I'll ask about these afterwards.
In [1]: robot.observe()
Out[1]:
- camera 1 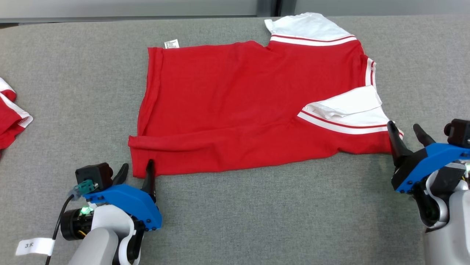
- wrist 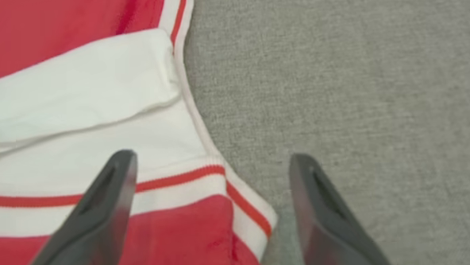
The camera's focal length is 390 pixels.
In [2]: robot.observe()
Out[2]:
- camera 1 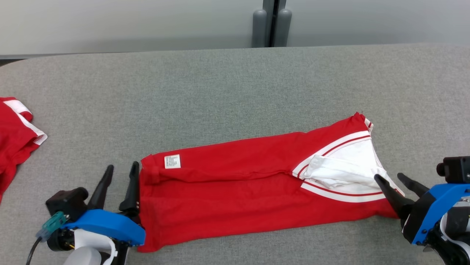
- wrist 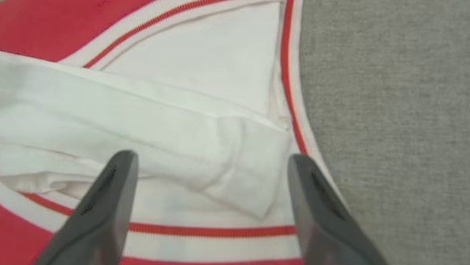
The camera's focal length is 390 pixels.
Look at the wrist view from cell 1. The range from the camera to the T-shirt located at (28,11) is 0.20 m.
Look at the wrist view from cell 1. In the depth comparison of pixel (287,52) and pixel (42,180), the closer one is pixel (42,180).
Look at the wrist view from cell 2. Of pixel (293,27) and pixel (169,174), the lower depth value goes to pixel (169,174).
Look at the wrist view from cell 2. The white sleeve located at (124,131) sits 0.15 m from the camera.
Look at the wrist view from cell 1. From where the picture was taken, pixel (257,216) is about 0.13 m away.
